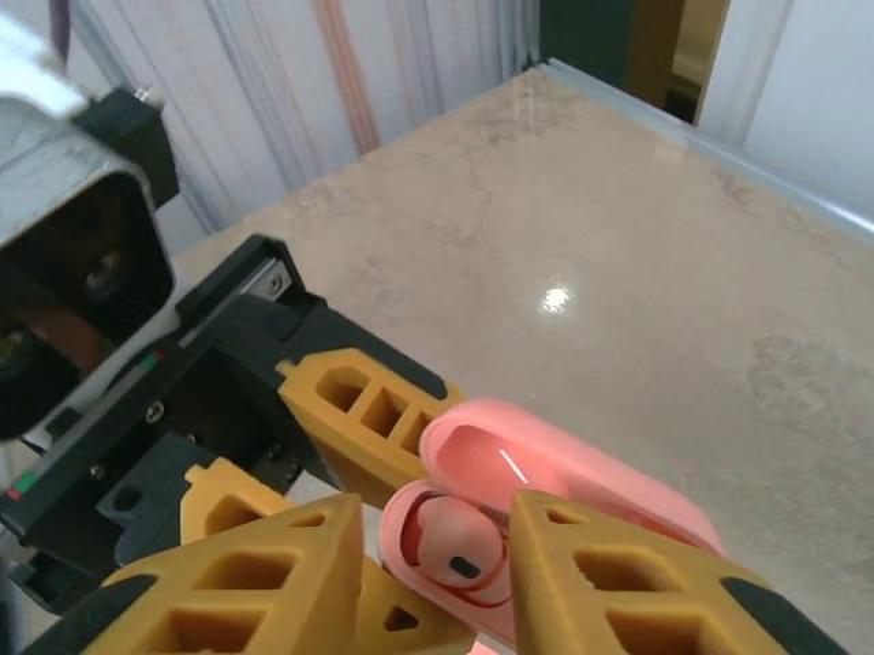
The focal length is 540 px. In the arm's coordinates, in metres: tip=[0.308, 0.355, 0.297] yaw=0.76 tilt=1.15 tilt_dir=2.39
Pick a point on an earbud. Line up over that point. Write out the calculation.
Earbud: pixel (458, 547)
Where the gripper would land: (446, 539)
Gap right in the picture ≈ 0.003 m
Gap up in the picture ≈ -0.001 m
Picture right, in the arm's axes = (cos(yaw), sin(yaw)) = (cos(0.76), sin(0.76)) = (0.725, 0.689)
Picture up, in the arm's axes = (-sin(yaw), cos(yaw)) = (-0.689, 0.725)
Move = gap right · picture right + gap up · picture up = 0.003 · (0.725, 0.689) + (-0.001) · (-0.689, 0.725) = (0.003, 0.001) m
New position = tip + move = (0.308, 0.355) + (0.003, 0.001) = (0.311, 0.356) m
Length of the move = √(0.003² + 0.001²) = 0.003 m
Already lined up (within 0.02 m)? 0.003 < 0.02, so yes
